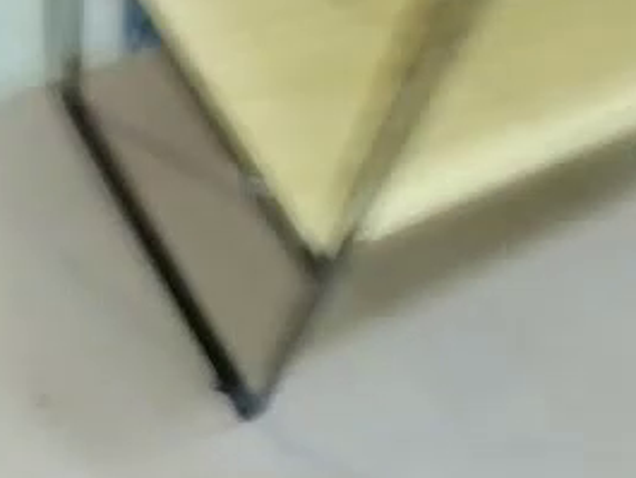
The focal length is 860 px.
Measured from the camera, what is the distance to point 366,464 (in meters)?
0.425

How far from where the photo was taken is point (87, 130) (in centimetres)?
47.6

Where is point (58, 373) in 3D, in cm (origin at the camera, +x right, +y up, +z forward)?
(-12.8, -6.2, 40.9)

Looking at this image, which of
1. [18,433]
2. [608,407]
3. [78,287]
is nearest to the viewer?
[18,433]

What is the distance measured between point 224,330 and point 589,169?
28.6 centimetres

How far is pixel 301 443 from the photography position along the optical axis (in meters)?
0.423

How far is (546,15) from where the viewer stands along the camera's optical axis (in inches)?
14.67

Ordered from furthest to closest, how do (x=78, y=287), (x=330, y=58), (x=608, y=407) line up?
(x=608, y=407) → (x=78, y=287) → (x=330, y=58)

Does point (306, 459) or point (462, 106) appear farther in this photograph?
point (306, 459)

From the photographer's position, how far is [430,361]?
0.466 metres

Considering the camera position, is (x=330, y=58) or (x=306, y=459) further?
(x=306, y=459)

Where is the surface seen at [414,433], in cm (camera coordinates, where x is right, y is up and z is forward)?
(4.9, -10.1, 44.1)

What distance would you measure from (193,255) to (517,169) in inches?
7.78

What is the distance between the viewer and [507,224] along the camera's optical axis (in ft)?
1.742

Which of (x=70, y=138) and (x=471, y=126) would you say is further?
(x=70, y=138)

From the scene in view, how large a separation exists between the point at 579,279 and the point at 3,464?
1.160 ft

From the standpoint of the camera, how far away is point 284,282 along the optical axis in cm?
46.7

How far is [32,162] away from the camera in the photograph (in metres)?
0.465

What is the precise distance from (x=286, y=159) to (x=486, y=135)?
8.2 centimetres

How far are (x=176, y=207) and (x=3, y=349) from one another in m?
0.121

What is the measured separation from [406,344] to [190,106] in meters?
0.189

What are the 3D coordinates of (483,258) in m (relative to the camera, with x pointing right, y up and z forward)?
(0.099, -0.010, 0.512)

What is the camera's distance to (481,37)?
13.86 inches
